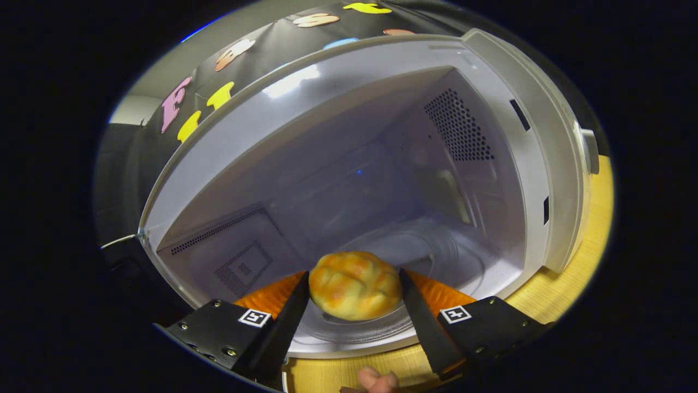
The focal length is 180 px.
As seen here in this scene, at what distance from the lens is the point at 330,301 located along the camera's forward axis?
0.106 meters

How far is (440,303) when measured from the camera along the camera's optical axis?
8.2 centimetres

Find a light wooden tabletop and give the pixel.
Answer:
(586, 245)

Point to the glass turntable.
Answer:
(437, 251)

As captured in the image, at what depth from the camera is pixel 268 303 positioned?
0.086 m

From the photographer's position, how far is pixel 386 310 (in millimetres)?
105

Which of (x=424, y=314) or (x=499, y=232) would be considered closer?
(x=424, y=314)

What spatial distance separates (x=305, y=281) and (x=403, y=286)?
7.8 centimetres

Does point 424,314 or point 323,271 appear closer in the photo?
point 424,314

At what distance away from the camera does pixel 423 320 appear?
0.076 m

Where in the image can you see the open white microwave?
(306, 103)

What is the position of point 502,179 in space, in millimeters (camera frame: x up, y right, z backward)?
(19, 101, -89)

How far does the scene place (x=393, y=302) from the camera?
0.111 meters

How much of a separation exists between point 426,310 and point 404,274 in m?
0.055

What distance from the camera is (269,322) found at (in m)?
0.062

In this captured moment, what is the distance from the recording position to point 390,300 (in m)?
0.109

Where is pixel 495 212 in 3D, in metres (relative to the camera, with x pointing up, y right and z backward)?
(-0.008, 0.117, -0.113)

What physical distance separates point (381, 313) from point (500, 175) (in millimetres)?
137

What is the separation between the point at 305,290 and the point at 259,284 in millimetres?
140
